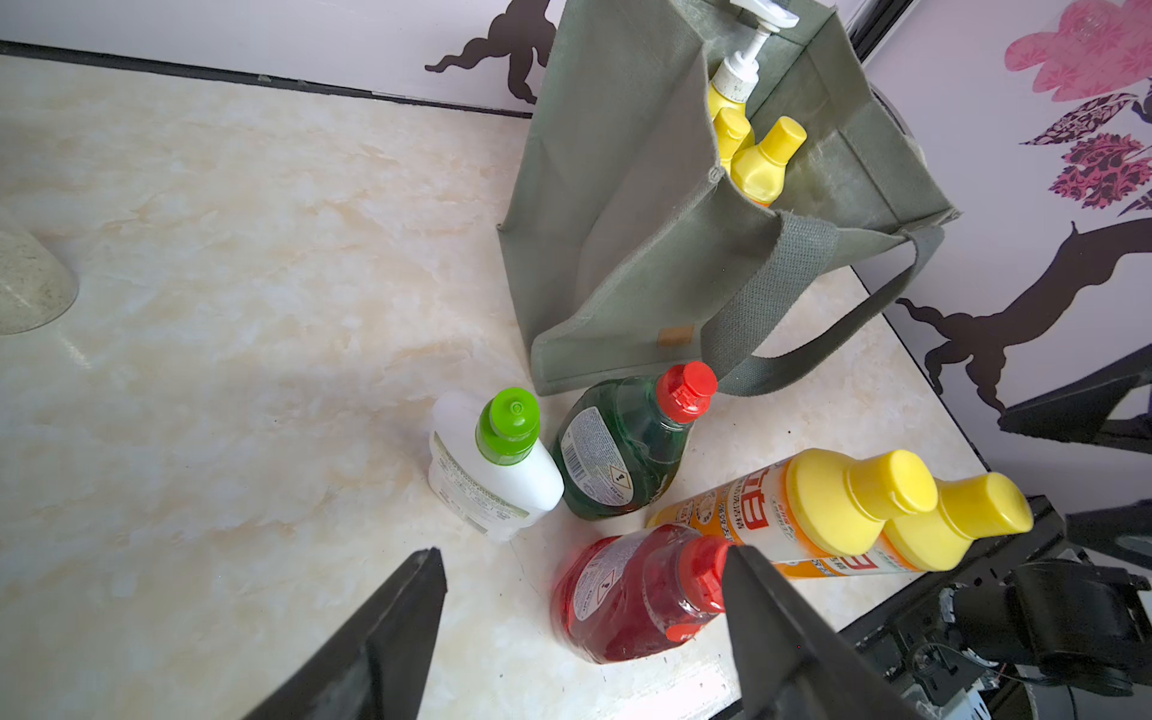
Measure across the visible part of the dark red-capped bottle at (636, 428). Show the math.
Actual size: about 8.4 cm
Endpoints: (625, 379), (653, 501)
Size in the image = sqrt((653 - 625)^2 + (501 - 379)^2) = 125 px
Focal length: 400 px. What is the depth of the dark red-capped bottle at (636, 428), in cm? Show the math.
Distance from the camera = focal length * actual size / size in the image = 400 * 8.4 / 125 = 26.9 cm
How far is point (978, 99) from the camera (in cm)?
61.6
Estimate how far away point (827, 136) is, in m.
0.335
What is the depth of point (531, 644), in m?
0.310
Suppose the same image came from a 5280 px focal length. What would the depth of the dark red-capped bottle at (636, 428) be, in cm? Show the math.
Distance from the camera = focal length * actual size / size in the image = 5280 * 8.4 / 125 = 354.8 cm
